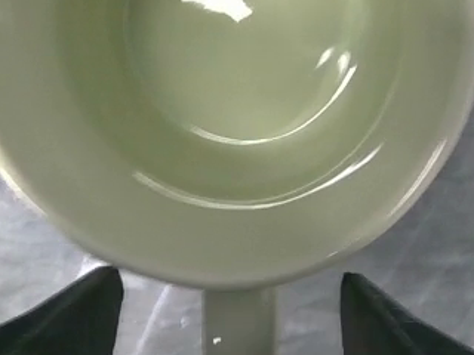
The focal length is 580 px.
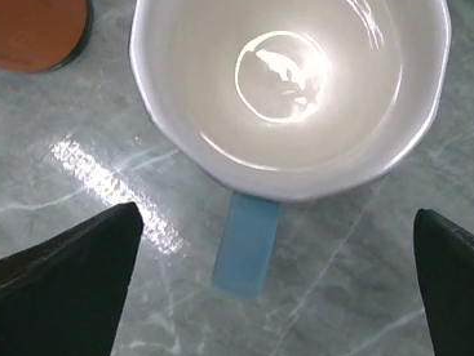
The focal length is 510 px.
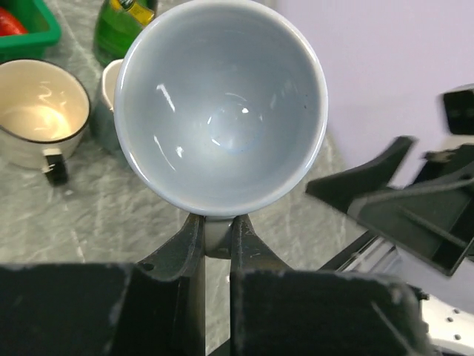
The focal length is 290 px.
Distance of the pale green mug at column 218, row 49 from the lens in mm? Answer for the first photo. 181
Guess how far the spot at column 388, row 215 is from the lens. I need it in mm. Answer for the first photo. 99
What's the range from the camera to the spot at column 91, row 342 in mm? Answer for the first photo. 124
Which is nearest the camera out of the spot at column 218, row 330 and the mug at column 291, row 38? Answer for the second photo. mug at column 291, row 38
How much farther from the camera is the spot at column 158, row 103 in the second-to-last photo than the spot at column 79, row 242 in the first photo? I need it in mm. 24
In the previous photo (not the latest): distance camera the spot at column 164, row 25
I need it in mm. 129
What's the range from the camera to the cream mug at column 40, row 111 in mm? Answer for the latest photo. 339
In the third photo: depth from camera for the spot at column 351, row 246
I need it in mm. 631
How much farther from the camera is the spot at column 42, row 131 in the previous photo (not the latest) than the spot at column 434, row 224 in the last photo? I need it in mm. 50
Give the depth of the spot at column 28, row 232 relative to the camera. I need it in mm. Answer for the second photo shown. 252
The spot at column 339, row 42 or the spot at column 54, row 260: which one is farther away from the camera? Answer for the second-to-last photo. spot at column 339, row 42
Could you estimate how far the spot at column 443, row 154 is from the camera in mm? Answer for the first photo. 95
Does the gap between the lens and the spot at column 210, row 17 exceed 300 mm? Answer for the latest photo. no
